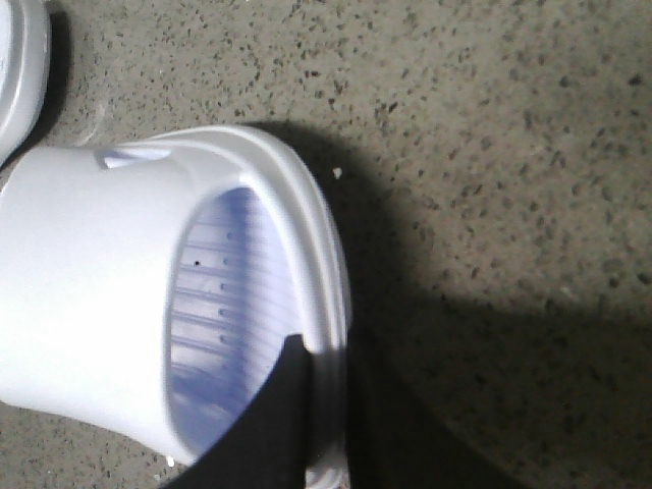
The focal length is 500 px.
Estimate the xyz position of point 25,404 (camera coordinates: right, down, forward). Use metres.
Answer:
(-0.086, 0.048, 0.142)

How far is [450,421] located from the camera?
0.128 metres

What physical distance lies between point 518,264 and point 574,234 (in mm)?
14

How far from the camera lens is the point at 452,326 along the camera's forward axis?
0.420 feet

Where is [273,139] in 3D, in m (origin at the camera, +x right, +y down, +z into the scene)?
(-0.015, -0.026, 0.137)

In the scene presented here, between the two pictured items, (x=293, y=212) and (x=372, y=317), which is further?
(x=372, y=317)

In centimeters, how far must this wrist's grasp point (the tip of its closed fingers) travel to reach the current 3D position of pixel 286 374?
2.7

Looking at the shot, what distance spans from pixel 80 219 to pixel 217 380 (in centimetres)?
6.0

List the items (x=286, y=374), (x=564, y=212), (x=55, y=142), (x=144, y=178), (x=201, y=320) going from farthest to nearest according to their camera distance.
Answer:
1. (x=55, y=142)
2. (x=201, y=320)
3. (x=144, y=178)
4. (x=564, y=212)
5. (x=286, y=374)

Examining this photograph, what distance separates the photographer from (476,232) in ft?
0.411

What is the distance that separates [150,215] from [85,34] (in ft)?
0.616

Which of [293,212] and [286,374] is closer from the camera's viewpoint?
[286,374]

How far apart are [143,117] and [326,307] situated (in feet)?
0.523

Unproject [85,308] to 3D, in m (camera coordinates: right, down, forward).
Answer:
(-0.060, 0.018, 0.124)

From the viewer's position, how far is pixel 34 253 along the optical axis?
5.22 inches

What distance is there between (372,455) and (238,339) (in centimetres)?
8.8

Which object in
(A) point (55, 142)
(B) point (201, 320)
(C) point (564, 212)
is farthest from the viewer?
(A) point (55, 142)

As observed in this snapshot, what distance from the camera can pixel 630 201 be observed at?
0.344ft

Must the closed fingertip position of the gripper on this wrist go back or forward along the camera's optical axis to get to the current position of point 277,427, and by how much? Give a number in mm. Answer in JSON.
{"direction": "back", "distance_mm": 42}

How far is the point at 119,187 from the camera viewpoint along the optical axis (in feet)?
0.439

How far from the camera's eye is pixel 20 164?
0.150 m

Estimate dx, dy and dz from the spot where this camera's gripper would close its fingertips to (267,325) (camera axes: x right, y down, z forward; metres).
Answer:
(-0.019, -0.005, 0.026)

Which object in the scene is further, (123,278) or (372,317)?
(372,317)

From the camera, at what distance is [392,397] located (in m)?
0.084

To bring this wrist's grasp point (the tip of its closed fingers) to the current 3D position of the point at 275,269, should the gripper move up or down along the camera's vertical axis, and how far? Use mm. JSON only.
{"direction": "up", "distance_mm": 22}

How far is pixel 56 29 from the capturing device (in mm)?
284

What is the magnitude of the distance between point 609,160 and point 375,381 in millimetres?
69
